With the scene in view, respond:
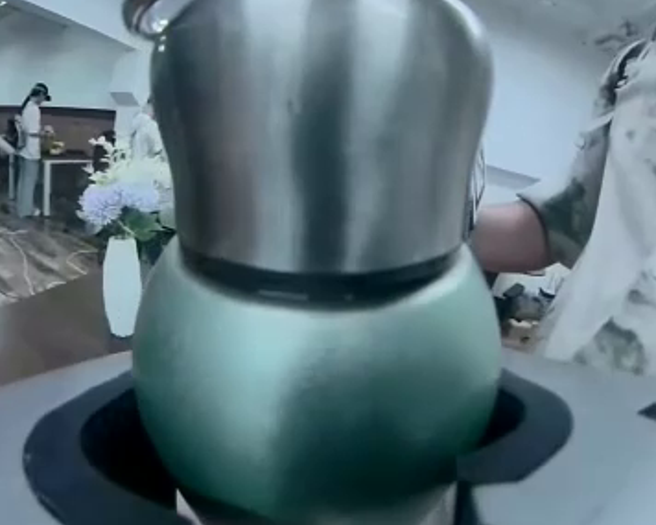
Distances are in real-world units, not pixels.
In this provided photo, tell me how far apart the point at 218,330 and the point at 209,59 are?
5.4 centimetres

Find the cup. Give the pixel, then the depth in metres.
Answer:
[321, 374], 0.053 metres

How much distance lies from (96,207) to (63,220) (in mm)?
3657

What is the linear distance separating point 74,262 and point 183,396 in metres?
2.88

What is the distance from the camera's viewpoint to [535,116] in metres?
1.89

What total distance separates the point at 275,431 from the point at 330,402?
13 millimetres

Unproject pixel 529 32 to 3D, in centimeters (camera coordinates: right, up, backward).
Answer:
(187.5, 192.1, -164.4)

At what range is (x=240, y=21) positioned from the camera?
0.04 metres

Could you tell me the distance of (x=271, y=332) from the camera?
0.05 m

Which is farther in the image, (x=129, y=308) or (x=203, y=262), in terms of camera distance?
(x=129, y=308)

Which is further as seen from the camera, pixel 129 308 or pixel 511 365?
pixel 129 308

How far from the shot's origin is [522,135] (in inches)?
77.80

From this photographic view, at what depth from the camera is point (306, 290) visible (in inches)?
2.30

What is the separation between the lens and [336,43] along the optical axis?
0.04m

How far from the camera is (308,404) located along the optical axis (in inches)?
2.08

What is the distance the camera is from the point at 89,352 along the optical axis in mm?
423

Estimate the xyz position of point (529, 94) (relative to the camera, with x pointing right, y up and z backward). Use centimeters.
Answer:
(179.7, 135.1, -184.5)

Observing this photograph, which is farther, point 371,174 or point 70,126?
point 70,126
